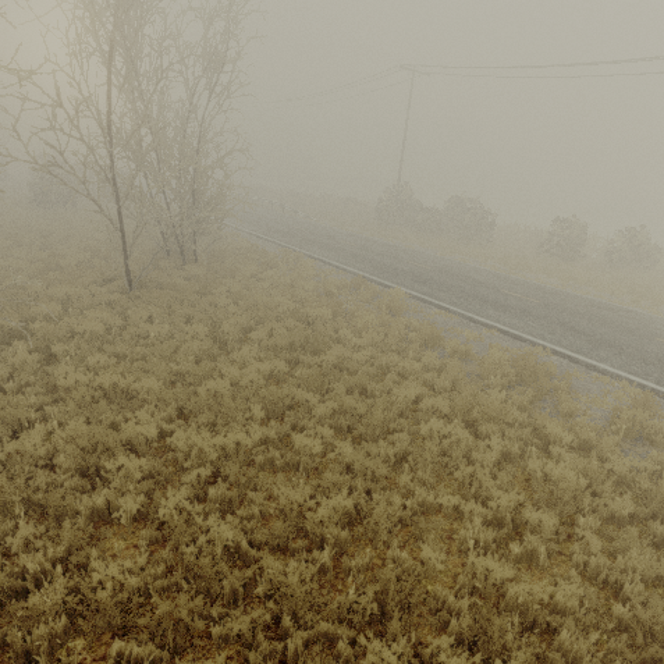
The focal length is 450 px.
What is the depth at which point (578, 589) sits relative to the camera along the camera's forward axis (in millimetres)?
4998

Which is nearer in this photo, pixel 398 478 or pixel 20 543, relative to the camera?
pixel 20 543

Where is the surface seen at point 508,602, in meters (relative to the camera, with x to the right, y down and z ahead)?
(2.00, 3.03, 4.95)

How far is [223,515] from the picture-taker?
21.0 ft

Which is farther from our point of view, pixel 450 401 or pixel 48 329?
pixel 48 329

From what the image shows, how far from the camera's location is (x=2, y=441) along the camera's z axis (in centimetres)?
741

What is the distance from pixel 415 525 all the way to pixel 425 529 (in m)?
0.18

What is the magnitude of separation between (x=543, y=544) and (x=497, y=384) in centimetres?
464

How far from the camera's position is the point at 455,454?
6875 mm

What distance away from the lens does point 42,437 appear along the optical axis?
288 inches

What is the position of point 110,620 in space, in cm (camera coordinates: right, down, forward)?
(-221, 290, 476)

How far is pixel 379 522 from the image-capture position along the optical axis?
19.6 feet

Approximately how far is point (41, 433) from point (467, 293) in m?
14.2

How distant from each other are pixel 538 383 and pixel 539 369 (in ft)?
2.68

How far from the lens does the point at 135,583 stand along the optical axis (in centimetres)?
470

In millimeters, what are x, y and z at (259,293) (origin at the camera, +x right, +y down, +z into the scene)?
(-2474, -1386, 15833)

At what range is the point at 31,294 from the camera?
13654mm

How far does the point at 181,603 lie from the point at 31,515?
308 cm

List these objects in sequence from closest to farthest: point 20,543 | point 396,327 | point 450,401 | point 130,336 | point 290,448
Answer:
1. point 20,543
2. point 290,448
3. point 450,401
4. point 130,336
5. point 396,327

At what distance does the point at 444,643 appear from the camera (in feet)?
14.5

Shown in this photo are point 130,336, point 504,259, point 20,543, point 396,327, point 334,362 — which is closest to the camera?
point 20,543

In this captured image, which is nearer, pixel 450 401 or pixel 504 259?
pixel 450 401
